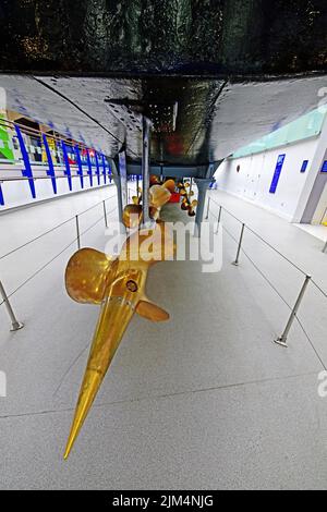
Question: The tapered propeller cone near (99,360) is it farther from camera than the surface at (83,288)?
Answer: No.

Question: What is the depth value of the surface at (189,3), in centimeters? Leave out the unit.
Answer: 48.2

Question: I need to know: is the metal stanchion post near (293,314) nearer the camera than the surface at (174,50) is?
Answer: No.

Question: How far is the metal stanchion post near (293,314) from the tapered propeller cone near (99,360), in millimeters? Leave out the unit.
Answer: 1172

